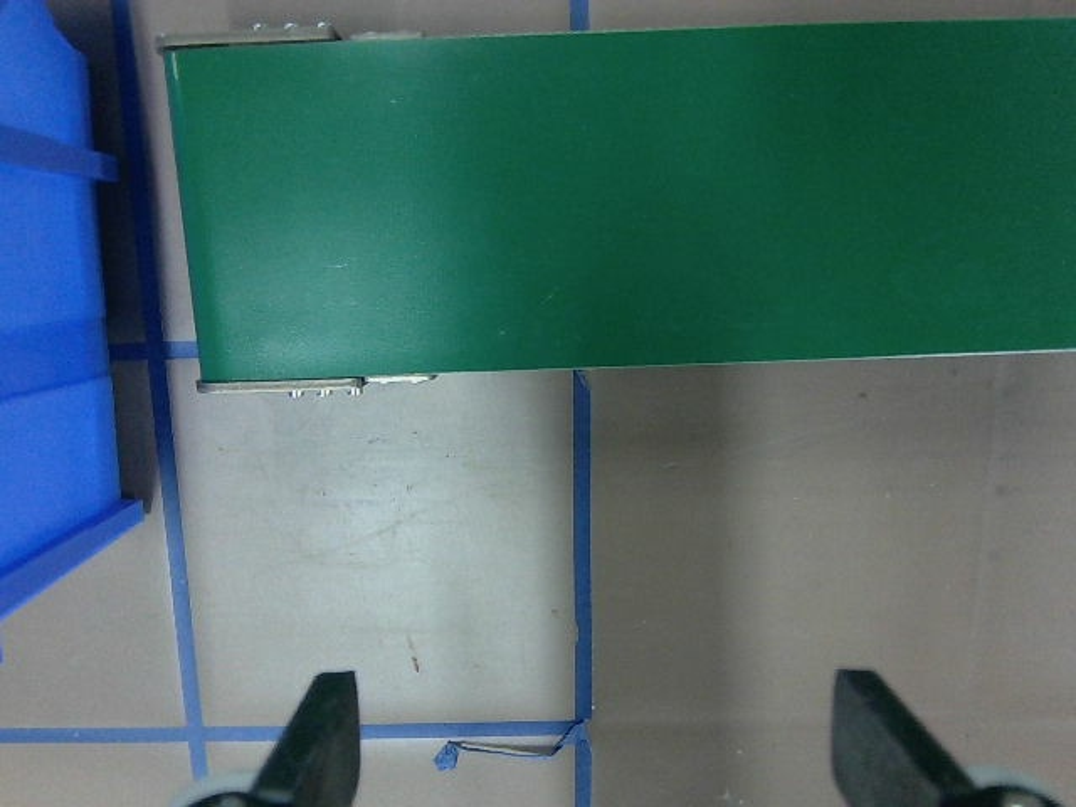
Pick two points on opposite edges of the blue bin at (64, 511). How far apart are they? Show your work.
True span ≈ 25.8 cm
Opposite edges: (71, 47), (71, 569)
Span in pixels = 569 - 47 = 522 px
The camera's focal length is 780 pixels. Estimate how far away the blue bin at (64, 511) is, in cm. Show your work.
Distance from the camera = focal length * true span / span in pixels = 780 * 25.8 / 522 = 38.6 cm
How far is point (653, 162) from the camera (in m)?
0.357
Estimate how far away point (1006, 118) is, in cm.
35.5
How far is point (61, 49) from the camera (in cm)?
37.8
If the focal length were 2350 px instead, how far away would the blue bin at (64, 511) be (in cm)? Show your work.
Distance from the camera = focal length * true span / span in pixels = 2350 * 25.8 / 522 = 116.1 cm
